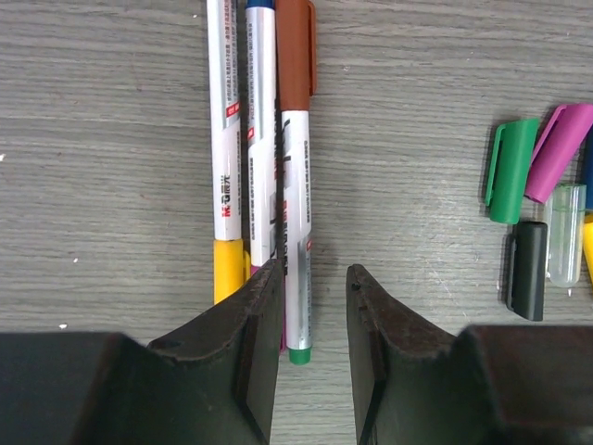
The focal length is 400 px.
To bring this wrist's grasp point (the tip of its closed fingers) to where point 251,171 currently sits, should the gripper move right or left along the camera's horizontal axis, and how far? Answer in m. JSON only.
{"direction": "left", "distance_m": 0.022}

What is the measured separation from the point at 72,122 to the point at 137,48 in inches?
1.43

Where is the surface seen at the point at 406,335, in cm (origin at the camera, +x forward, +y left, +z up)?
(7.9, -2.2, -2.3)

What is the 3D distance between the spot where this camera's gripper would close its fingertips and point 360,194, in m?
0.04

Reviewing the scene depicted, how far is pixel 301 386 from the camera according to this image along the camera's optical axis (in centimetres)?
17.3

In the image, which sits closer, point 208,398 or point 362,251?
point 208,398

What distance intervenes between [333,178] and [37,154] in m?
0.11

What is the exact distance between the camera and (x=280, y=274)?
13.3 cm

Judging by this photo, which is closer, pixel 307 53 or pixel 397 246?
pixel 307 53

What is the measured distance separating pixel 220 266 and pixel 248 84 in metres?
0.07

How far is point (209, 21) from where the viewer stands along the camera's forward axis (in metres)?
0.14

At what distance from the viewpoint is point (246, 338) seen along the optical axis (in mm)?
80

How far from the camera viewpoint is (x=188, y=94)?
0.15 metres

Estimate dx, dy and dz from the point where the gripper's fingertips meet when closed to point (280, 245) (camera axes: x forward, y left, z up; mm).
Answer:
(8, 12, 10)

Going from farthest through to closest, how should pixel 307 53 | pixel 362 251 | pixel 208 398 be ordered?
pixel 362 251 → pixel 307 53 → pixel 208 398

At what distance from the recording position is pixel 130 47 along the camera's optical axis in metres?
0.15

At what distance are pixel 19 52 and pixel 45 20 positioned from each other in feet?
0.05

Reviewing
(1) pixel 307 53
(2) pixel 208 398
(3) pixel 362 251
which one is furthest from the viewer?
(3) pixel 362 251

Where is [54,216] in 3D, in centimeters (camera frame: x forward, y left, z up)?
(15.7, 9.2, 0.2)

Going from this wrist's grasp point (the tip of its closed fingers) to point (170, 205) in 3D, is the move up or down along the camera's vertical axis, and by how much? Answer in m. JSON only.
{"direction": "up", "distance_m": 0.025}

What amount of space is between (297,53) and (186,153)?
0.06 meters

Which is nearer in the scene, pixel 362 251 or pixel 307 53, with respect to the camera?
pixel 307 53

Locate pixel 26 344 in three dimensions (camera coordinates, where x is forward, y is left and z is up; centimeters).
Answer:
(3.6, 2.3, -1.1)

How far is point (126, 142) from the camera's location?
15.4 centimetres

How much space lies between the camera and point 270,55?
14.1 cm

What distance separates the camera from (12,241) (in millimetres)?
158

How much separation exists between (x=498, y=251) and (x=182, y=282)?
0.435ft
